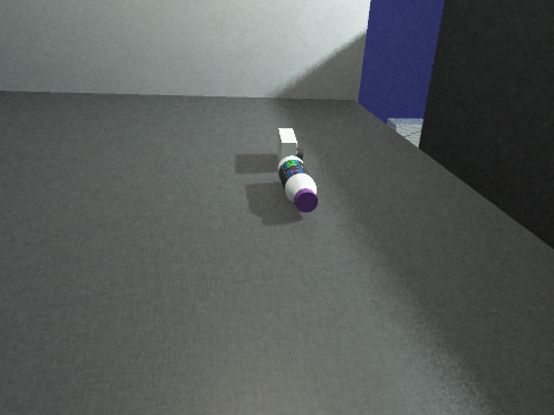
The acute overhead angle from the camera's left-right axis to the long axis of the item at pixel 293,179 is 82°.
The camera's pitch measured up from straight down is 65°.
